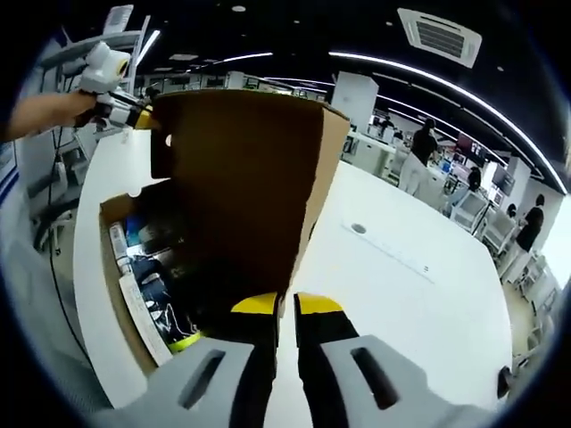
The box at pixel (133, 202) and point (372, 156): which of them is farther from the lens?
That would be point (372, 156).

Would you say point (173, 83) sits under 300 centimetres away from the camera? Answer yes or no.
no

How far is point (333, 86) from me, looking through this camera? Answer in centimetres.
Roughly 496.5 centimetres from the viewpoint.

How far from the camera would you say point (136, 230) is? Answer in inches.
Looks like 8.5 inches.

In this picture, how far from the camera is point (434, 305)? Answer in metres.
Roughly 0.263 metres from the viewpoint.

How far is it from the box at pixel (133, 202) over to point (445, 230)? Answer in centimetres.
Straight line: 98.0 centimetres.

